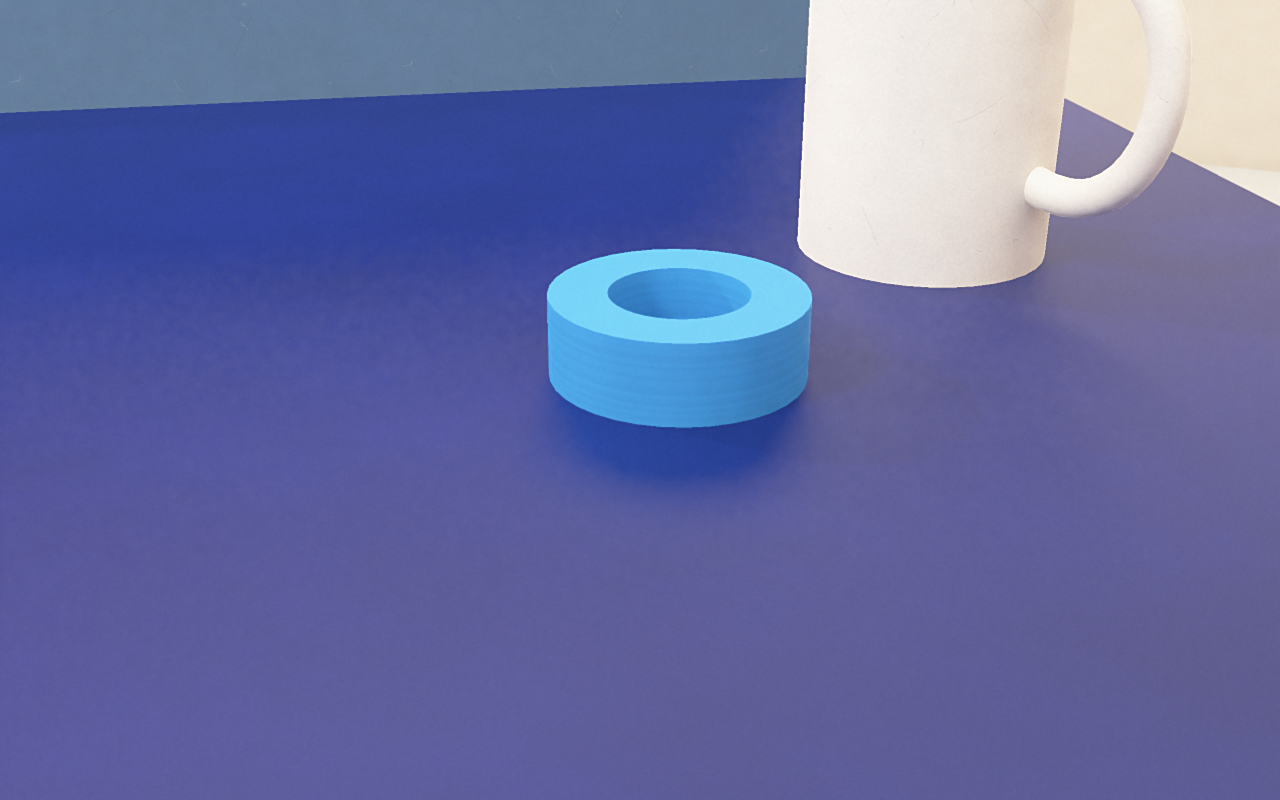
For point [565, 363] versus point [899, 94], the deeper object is point [899, 94].
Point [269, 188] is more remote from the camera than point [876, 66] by 9.4 centimetres.
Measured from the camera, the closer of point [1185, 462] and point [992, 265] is point [1185, 462].
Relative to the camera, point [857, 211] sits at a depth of 38.9 centimetres.
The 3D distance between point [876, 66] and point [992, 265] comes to 6.1 centimetres.
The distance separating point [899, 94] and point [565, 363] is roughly 11.6 centimetres.
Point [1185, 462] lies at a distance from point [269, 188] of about 29.0 centimetres.
